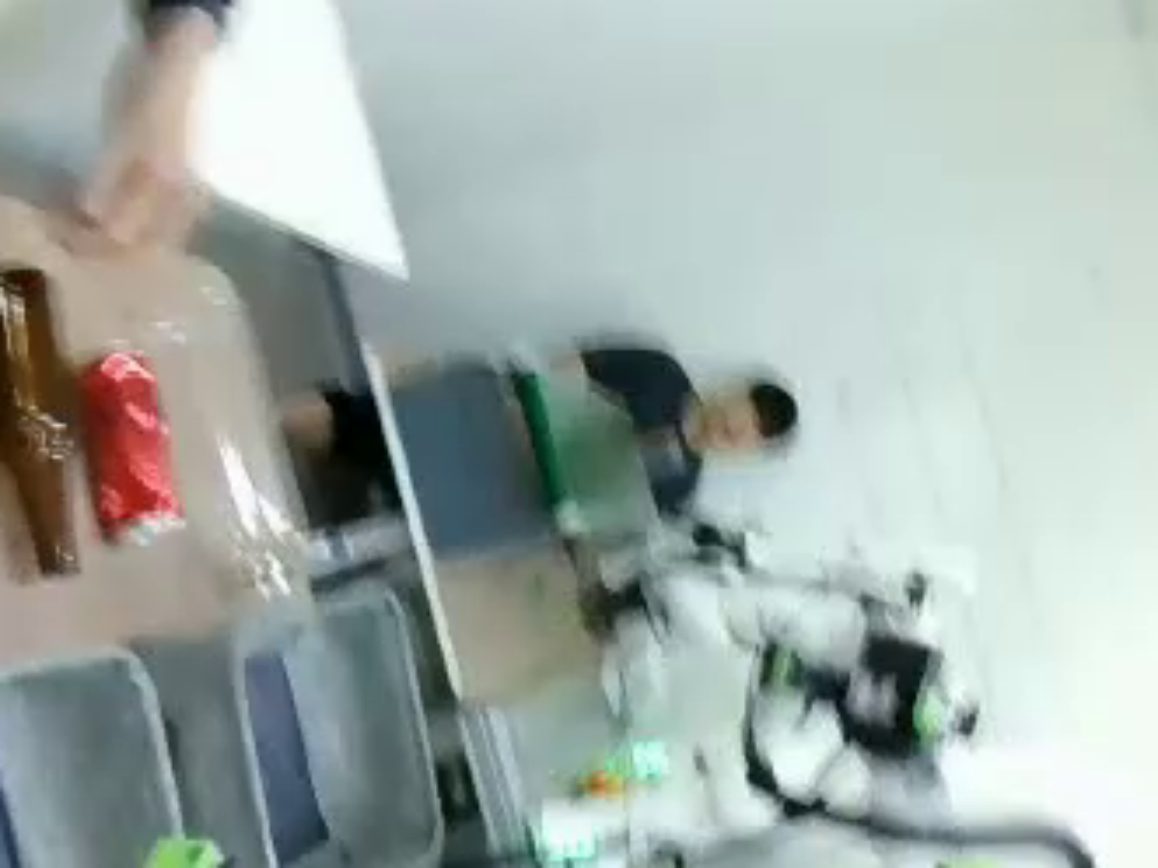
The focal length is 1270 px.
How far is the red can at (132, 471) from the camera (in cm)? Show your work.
Real size ≈ 13.0 cm
Opposite edges: (116, 350), (141, 538)
Size in the image = √((141 − 116)² + (538 − 350)²) = 190 px
Distance from the camera = focal length × real size / size in the image = 1270 × 13.0 / 190 = 86.9 cm
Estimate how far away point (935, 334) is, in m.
3.492
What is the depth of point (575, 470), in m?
2.211
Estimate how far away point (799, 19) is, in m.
3.014
